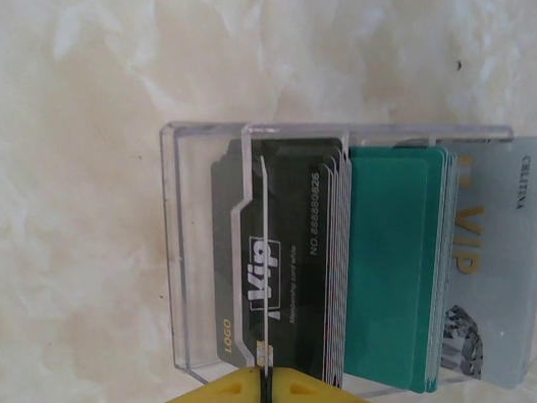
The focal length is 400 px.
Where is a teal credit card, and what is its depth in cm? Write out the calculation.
Location: (397, 193)
Edge pixels: (392, 385), (399, 148)
Size in pixels = √((399 − 392)² + (385 − 148)²) = 237 px
Real size ≈ 8.8 cm
Distance from the camera = focal length × real size ÷ size in pixels = 400 × 8.8 ÷ 237 = 14.9 cm
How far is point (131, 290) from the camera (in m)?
0.16
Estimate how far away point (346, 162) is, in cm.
13.0
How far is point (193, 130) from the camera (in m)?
0.16
